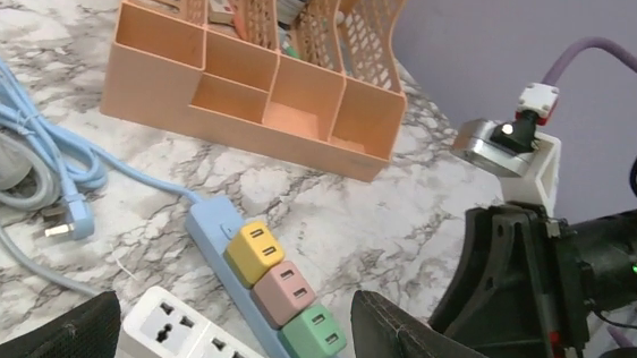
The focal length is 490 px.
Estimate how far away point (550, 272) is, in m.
0.29
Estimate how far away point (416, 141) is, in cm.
69.3
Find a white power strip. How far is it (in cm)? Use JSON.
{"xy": [186, 348], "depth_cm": 37.4}
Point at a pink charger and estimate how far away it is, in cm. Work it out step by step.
Position in the image: (283, 293)
Edge pixels: (265, 273), (297, 313)
Size in the image = √((297 - 265)² + (313 - 273)²) = 51 px
Physical size ≈ 4.0 cm
Distance = focal length × physical size / size in the image = 490 × 4.0 / 51 = 38.4 cm
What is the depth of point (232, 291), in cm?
43.8
